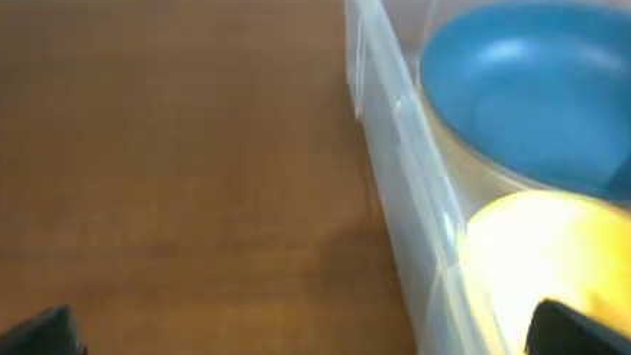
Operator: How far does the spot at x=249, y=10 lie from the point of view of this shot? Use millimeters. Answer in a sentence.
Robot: The distance between the lens and the spot at x=249, y=10 is 517 millimeters.
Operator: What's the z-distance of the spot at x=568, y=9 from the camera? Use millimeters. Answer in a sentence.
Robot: Seen from the camera, the spot at x=568, y=9 lies at a depth of 368 millimeters.
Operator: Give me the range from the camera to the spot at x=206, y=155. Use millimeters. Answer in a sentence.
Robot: The camera is separated from the spot at x=206, y=155 by 363 millimeters.
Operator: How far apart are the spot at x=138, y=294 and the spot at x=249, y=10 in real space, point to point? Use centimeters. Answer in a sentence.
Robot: The spot at x=138, y=294 and the spot at x=249, y=10 sit about 35 centimeters from each other.
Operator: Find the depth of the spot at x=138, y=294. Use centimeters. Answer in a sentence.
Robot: The distance from the camera to the spot at x=138, y=294 is 28 centimeters.
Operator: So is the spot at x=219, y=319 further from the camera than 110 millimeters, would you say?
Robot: Yes.
